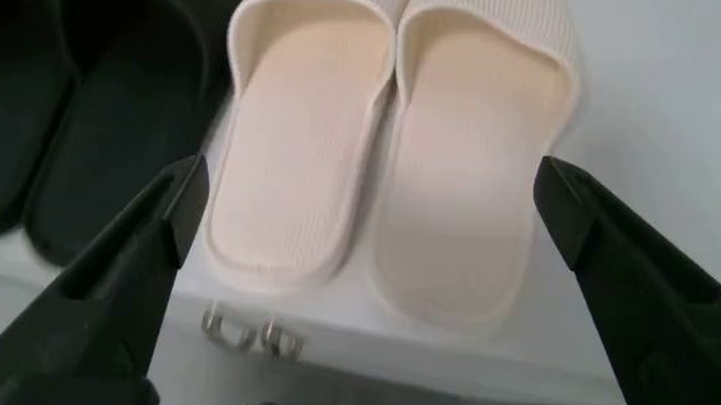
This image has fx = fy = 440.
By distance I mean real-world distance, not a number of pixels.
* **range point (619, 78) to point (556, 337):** 0.171 meters
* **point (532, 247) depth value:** 0.230 meters
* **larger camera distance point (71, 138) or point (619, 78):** Point (619, 78)
